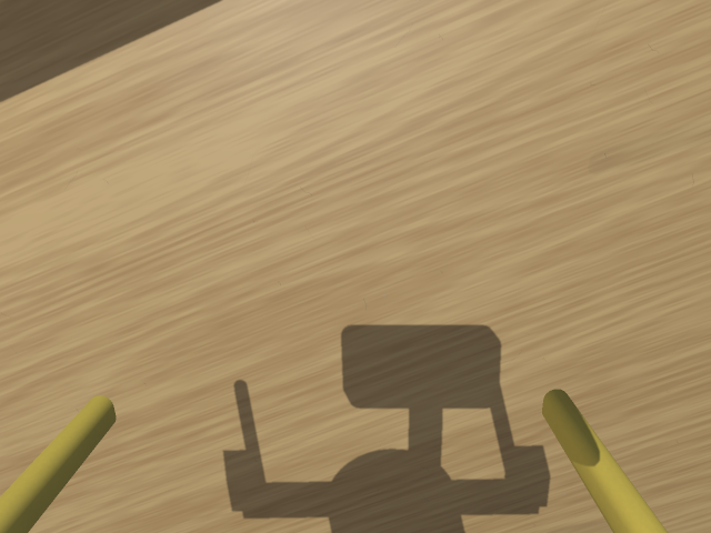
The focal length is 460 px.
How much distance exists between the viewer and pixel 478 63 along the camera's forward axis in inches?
7.58

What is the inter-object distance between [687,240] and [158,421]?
0.887ft

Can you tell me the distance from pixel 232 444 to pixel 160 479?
0.148 ft

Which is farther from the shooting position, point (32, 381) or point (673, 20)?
point (32, 381)

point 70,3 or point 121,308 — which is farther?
point 121,308

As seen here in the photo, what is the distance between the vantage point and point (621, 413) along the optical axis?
0.237 metres

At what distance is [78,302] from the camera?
0.219m

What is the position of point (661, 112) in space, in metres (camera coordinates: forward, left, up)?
(0.198, -0.131, 0.066)

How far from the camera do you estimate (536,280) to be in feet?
0.715

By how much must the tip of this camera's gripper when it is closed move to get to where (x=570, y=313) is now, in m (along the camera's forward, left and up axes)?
(0.103, -0.110, 0.013)

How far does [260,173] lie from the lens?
0.204m

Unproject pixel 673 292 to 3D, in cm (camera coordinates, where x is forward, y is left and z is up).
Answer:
(22.0, -15.1, -1.2)

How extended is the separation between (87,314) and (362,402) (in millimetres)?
140

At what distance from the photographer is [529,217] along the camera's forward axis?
0.688 feet

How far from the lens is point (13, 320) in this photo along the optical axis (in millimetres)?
222

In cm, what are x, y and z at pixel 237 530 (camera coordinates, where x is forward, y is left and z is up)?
(25.5, 6.5, -14.5)

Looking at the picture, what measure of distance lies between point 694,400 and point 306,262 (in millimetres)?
208

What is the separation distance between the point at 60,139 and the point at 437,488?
0.816ft

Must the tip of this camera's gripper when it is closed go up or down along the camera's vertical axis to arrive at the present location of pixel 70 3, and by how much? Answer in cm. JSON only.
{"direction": "up", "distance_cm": 14.1}

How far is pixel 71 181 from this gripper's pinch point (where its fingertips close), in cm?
16.3

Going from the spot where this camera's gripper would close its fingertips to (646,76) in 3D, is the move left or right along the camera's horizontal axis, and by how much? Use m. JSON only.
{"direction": "right", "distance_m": 0.129}

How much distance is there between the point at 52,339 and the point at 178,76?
139mm

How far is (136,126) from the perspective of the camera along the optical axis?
0.198m

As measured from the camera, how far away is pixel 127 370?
229 millimetres
